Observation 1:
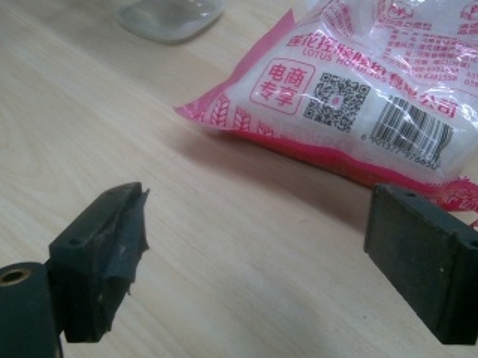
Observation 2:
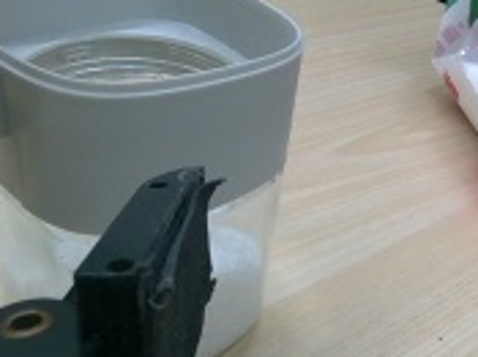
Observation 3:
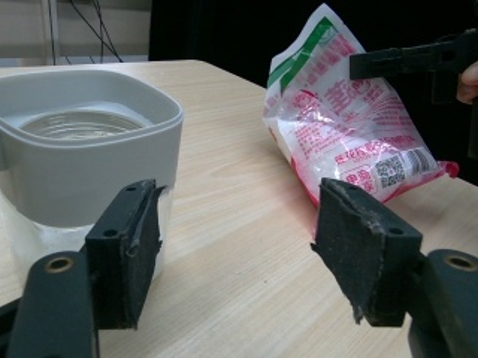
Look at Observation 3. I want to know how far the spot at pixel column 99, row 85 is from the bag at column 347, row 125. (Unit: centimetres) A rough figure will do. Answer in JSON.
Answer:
{"estimate_cm": 22}
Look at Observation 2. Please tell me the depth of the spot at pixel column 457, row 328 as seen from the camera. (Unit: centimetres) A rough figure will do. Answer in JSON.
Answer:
{"estimate_cm": 21}
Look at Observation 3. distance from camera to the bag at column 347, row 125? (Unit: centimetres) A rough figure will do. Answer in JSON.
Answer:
{"estimate_cm": 30}
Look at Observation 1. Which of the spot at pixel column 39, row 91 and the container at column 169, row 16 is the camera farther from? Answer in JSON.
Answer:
{"estimate": "container at column 169, row 16"}
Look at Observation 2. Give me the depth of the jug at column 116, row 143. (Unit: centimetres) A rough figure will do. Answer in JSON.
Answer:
{"estimate_cm": 12}
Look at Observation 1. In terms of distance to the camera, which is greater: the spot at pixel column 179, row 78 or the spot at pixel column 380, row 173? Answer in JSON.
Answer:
{"estimate": "spot at pixel column 179, row 78"}
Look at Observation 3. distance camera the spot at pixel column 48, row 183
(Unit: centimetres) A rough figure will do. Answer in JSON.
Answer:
{"estimate_cm": 11}
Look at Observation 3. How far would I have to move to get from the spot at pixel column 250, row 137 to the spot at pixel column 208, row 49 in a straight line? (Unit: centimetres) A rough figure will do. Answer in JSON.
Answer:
{"estimate_cm": 108}
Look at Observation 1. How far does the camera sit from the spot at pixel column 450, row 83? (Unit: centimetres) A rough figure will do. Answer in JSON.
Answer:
{"estimate_cm": 15}
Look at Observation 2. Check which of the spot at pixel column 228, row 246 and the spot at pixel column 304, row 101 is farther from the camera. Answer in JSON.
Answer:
{"estimate": "spot at pixel column 304, row 101"}
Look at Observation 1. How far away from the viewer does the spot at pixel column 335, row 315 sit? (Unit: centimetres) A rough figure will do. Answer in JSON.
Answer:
{"estimate_cm": 14}
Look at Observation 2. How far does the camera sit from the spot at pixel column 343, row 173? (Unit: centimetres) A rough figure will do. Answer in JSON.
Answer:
{"estimate_cm": 28}
